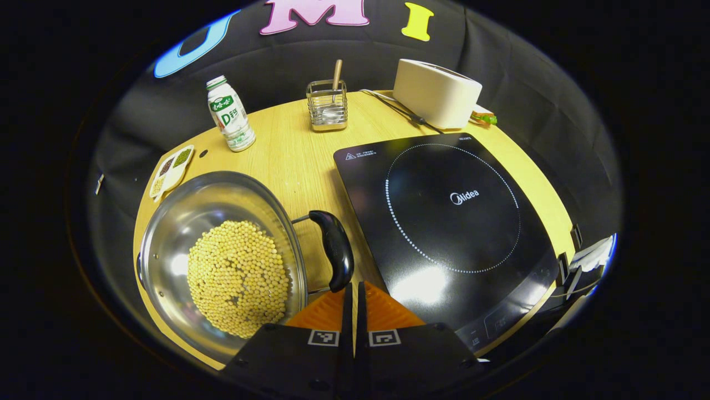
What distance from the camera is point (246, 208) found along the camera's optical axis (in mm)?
203

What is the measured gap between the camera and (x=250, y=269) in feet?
0.590

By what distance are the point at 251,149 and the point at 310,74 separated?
1.278 feet

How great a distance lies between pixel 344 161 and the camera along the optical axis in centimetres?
22.0

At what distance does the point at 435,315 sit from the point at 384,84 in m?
0.726

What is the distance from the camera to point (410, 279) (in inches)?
5.62

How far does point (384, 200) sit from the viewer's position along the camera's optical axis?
18.8cm

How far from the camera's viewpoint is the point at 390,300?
0.102m

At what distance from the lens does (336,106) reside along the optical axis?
1.007 ft

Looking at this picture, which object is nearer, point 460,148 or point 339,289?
point 339,289

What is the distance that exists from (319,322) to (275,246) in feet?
0.478

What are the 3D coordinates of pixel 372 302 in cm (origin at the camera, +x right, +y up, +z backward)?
(1.2, -7.5, -10.2)

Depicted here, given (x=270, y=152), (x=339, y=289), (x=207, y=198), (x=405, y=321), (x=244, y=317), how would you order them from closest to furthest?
(x=405, y=321) → (x=339, y=289) → (x=244, y=317) → (x=207, y=198) → (x=270, y=152)

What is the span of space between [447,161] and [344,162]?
14.3 cm

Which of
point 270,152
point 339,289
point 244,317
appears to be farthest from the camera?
point 270,152

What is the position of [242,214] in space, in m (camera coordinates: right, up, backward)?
(-0.154, -0.018, -0.208)

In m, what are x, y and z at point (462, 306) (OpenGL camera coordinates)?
(0.106, -0.114, -0.122)

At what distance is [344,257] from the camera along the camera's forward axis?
4.74 inches

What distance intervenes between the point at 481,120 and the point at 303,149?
489 millimetres

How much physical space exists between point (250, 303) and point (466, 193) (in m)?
0.307

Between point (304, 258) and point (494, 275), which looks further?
point (304, 258)

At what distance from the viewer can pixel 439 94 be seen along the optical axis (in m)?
0.264

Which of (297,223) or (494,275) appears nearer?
(494,275)
